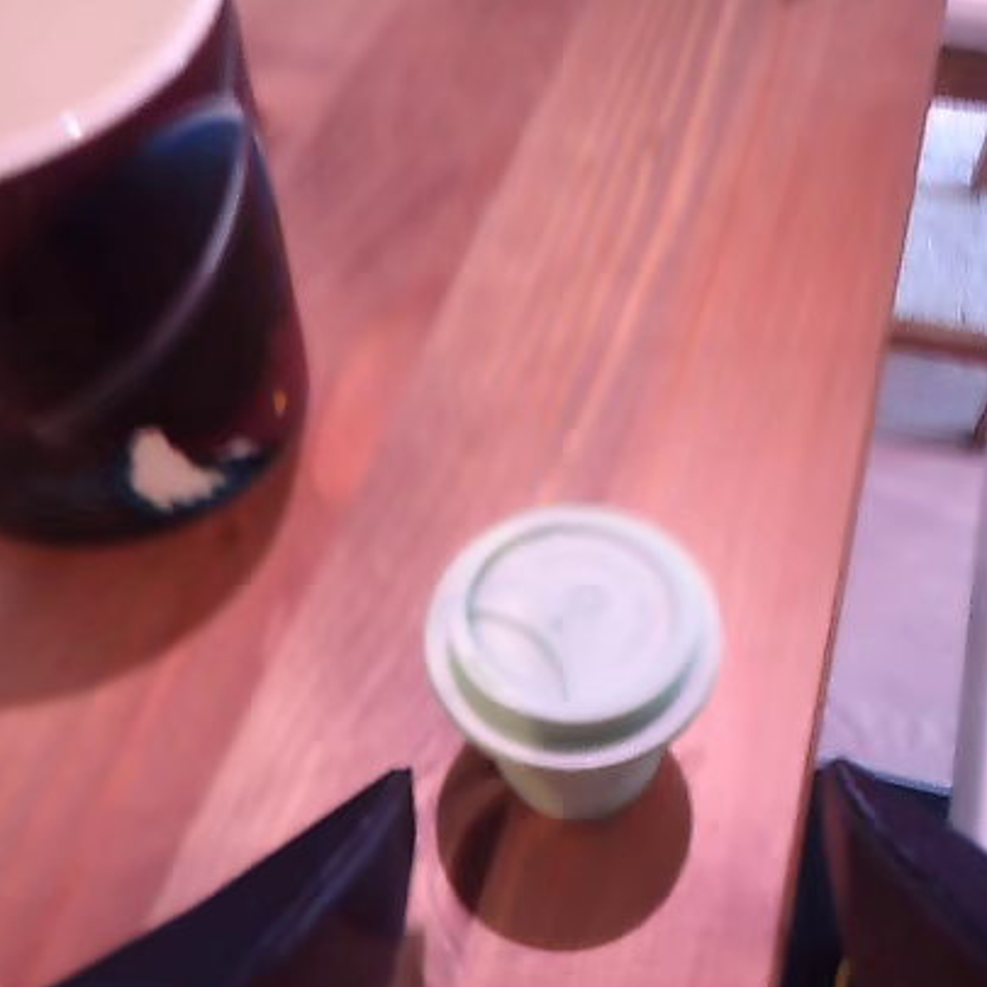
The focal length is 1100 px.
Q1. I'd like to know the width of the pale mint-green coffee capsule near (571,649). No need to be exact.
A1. Around 36 millimetres, I'd say.

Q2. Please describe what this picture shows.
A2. A small, pale object shaped like a lidded cup stands on a wooden surface near a larger dark mug, with the two dark tips of a gripper visible at the lower edge.

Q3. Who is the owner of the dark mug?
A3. The photo cannot show that.

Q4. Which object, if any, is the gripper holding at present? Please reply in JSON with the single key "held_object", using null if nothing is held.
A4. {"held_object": null}

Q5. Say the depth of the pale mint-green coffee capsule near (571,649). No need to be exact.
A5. Roughly 131 millimetres from the viewpoint.

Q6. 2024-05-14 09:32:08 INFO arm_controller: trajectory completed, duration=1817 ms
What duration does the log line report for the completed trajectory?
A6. 1817 ms

